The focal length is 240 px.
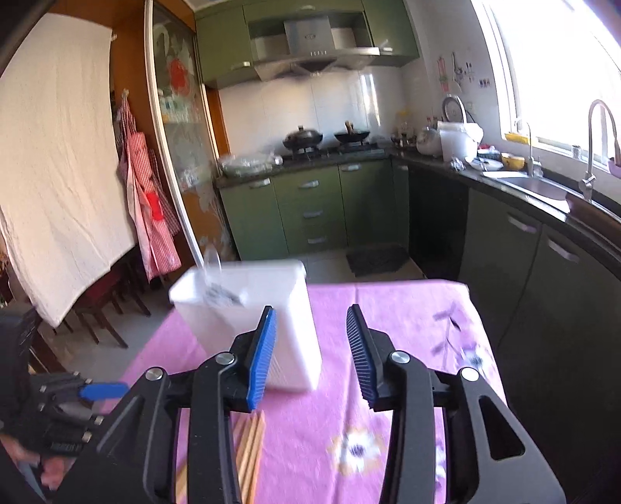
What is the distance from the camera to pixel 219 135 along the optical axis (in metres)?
1.753

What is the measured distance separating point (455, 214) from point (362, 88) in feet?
5.165

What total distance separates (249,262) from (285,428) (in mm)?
1780

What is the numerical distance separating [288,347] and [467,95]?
181.0 cm

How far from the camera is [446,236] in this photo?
1.054 m

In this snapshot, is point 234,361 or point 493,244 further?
point 493,244

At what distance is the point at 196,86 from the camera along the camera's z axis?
1.310m

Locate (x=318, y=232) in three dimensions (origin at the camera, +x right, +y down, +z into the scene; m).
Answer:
(0.080, -0.176, 1.826)

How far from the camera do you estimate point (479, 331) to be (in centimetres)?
27.7

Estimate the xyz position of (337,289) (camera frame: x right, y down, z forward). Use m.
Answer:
(0.054, 0.062, 0.443)

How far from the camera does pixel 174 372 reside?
31.1 centimetres

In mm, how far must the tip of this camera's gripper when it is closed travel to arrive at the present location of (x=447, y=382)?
79

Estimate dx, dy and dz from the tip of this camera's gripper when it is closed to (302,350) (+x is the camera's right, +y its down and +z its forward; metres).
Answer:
(-0.007, 0.055, 0.091)

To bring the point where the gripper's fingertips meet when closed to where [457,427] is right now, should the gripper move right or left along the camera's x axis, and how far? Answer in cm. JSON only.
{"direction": "right", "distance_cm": 5.0}

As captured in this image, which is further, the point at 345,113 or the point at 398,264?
the point at 345,113

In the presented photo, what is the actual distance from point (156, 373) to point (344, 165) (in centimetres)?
167.9

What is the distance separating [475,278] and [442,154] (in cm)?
72.1

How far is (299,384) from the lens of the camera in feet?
0.838

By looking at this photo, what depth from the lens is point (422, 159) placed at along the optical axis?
1.172 meters

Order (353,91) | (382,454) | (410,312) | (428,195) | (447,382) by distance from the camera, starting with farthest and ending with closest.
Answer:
(353,91), (428,195), (410,312), (382,454), (447,382)

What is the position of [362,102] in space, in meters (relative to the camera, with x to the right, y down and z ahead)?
(0.488, -1.390, 1.808)

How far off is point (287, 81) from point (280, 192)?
1.081 m

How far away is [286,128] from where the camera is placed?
74.14 inches

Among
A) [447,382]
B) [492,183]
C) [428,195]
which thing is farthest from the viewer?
[428,195]

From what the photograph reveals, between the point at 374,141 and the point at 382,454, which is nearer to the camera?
the point at 382,454

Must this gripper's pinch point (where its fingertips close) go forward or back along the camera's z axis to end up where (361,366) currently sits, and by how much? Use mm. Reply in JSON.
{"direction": "back", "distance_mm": 38}

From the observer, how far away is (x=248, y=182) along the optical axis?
63.06 inches
